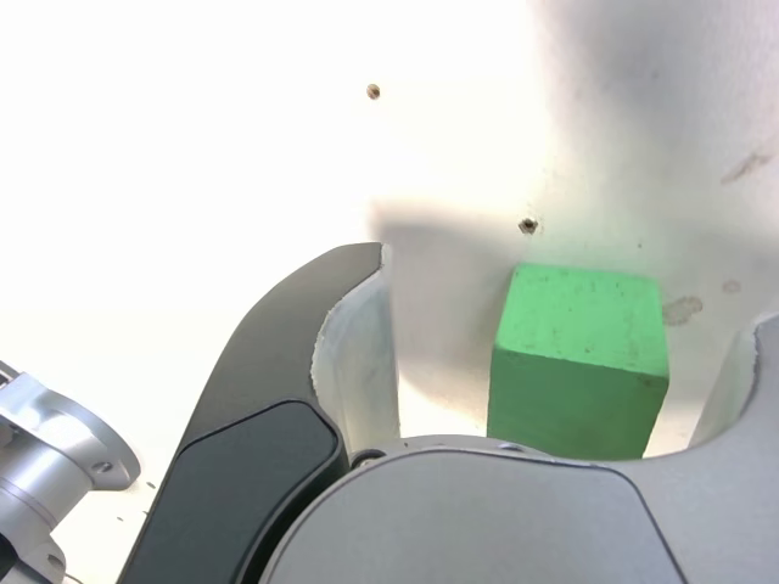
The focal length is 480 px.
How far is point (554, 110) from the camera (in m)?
0.118
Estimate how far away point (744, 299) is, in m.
0.128
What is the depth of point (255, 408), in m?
0.074
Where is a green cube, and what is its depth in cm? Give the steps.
Position in the image: (579, 355)
Opposite edges: (493, 354), (667, 374)
Apparent size = sqrt((667 - 493)**2 + (374 - 354)**2) = 175 px
Real size ~ 3.8 cm
Depth = focal length * real size / apparent size = 480 * 3.8 / 175 = 10.4 cm
